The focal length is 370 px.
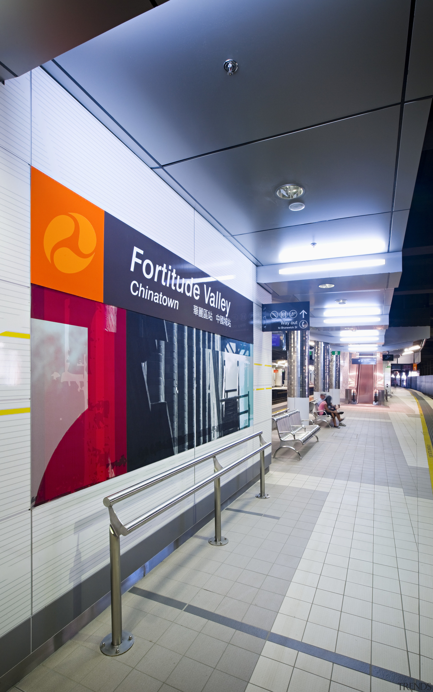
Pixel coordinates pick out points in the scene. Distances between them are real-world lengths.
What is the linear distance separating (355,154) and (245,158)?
0.86 m

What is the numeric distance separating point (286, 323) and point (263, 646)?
4.45 m

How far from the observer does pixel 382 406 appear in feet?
68.1

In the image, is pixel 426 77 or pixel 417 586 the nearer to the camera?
pixel 426 77

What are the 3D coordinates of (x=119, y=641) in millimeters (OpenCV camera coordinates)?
(-573, 1746, 2158)

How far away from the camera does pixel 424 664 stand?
2.08 metres

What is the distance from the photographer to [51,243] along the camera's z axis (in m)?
2.11

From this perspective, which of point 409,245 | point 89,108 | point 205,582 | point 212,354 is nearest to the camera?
point 89,108

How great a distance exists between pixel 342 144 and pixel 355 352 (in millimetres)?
25830

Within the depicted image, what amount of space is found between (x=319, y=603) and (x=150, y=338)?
7.64 ft

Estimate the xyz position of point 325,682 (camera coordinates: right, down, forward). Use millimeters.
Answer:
(580, 1785, 1938)

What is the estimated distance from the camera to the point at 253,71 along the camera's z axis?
2049 millimetres

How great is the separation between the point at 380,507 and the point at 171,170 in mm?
4531

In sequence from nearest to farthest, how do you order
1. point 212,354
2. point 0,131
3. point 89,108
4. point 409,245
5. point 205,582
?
point 0,131, point 89,108, point 205,582, point 212,354, point 409,245

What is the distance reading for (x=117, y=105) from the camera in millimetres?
2391

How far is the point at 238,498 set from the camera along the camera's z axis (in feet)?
15.7

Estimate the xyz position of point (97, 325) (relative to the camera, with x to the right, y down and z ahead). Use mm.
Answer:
(-795, -134, 2445)

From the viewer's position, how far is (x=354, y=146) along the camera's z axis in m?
2.74

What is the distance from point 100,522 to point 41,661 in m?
0.74

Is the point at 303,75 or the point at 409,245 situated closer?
the point at 303,75

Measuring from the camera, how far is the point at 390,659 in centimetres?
211

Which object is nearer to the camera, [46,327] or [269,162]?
[46,327]

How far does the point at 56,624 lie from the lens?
83.8 inches
